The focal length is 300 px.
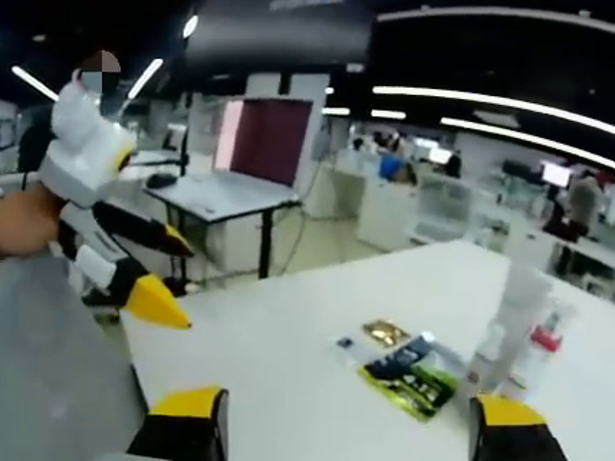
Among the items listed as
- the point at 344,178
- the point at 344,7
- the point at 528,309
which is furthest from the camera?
the point at 344,178

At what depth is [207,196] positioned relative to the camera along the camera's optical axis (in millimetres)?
656

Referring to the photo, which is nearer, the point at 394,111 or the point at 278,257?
the point at 278,257

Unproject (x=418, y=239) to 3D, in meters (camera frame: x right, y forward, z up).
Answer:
(0.806, 2.106, -0.056)

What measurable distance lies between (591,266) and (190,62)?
3.09 meters

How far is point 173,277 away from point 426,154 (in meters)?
4.52

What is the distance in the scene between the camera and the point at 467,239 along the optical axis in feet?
6.09

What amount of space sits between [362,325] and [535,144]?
520.4 centimetres

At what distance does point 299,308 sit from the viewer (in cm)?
50.6

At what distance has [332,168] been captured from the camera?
3.59 metres

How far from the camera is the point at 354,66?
1.738 feet

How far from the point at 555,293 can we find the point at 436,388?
0.68 meters

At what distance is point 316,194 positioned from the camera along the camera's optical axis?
12.008 ft

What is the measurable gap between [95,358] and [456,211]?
2.08 metres

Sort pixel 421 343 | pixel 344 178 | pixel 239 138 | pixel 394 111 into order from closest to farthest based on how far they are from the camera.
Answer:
1. pixel 421 343
2. pixel 239 138
3. pixel 344 178
4. pixel 394 111

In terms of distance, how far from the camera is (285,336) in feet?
1.39

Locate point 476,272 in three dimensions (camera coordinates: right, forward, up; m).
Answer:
(0.486, 0.777, -0.115)

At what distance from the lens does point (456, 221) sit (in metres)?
1.91

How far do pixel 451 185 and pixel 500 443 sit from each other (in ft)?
6.69

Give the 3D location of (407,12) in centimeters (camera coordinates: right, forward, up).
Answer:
(95.9, 251.2, 237.6)

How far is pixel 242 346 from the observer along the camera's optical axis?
1.270 feet

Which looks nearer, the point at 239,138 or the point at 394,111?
the point at 239,138

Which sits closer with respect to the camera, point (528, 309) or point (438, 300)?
point (528, 309)
